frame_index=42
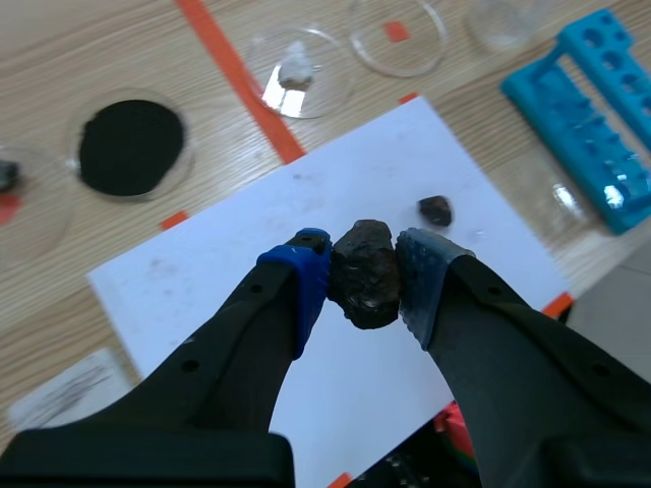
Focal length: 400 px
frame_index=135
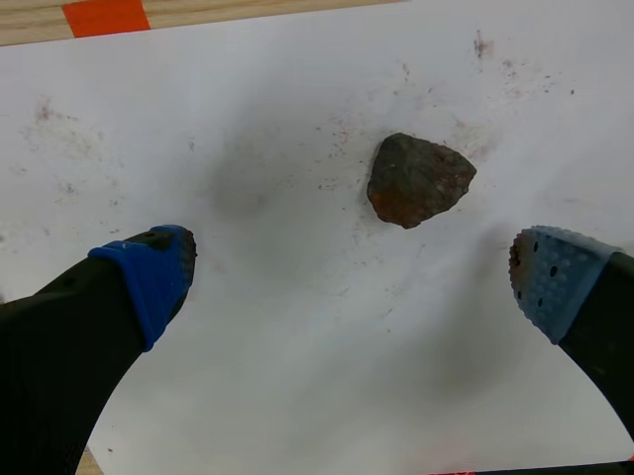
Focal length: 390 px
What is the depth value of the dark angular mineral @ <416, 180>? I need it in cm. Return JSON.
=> {"result_cm": 10}
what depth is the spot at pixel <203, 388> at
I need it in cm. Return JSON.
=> {"result_cm": 16}
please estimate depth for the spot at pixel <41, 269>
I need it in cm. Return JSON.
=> {"result_cm": 13}
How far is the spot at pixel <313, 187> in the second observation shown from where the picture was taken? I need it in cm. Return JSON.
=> {"result_cm": 12}
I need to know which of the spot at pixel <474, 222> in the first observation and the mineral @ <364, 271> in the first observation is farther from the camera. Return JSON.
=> {"result": "spot at pixel <474, 222> in the first observation"}
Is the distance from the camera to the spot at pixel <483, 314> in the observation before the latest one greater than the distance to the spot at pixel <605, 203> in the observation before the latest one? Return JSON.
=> {"result": false}
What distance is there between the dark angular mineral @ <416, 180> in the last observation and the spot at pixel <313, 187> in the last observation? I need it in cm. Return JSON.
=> {"result_cm": 3}
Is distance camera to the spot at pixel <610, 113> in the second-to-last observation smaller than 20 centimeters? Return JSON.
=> {"result": false}
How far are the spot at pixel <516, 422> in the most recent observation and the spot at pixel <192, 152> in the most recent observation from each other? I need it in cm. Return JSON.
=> {"result_cm": 18}
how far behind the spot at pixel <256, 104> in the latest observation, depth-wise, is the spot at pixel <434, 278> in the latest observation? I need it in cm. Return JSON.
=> {"result_cm": 3}
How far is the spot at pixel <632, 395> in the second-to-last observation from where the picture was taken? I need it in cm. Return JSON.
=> {"result_cm": 7}
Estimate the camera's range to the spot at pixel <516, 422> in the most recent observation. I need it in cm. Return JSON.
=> {"result_cm": 18}
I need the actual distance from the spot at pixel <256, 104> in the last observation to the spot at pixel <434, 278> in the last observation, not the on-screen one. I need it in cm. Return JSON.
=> {"result_cm": 8}
